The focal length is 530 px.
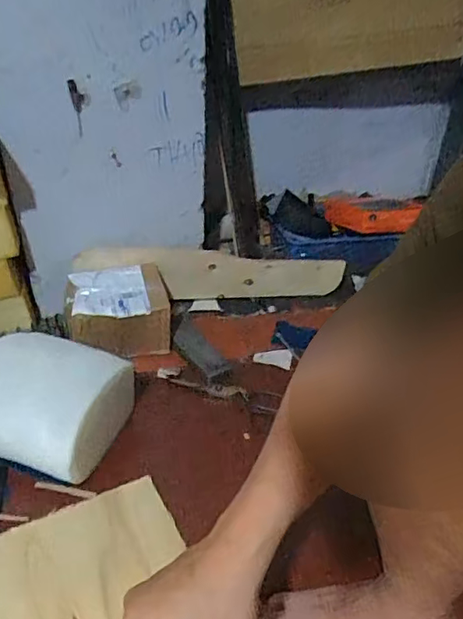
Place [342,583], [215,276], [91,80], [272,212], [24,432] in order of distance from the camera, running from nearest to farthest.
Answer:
[342,583], [24,432], [91,80], [215,276], [272,212]

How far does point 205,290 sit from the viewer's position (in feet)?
3.356

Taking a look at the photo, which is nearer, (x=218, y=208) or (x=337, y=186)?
(x=218, y=208)

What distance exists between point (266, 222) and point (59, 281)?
1.611ft

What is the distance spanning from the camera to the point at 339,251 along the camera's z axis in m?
1.124

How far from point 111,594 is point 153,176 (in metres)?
0.647

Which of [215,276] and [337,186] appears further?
[337,186]

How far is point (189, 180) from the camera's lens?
947mm

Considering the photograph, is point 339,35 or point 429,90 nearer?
point 339,35

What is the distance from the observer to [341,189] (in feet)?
4.227

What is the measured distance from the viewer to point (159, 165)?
91.5cm

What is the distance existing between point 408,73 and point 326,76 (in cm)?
21.5

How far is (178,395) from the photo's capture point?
32.53 inches

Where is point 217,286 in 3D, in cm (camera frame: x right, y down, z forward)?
(-2.8, -4.3, 102.7)

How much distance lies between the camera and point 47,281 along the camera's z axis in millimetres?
967

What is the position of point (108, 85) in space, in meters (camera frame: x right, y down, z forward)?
(-0.184, -0.333, 0.800)

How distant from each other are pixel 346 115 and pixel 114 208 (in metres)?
0.604

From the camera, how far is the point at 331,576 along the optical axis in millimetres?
588

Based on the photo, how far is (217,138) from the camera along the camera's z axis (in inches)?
41.68

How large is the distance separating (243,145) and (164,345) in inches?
18.82

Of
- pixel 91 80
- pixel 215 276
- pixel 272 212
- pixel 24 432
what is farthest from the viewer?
pixel 272 212

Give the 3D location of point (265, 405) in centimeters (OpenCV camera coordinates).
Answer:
(5.4, 15.3, 83.7)

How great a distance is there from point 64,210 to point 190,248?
0.766 ft
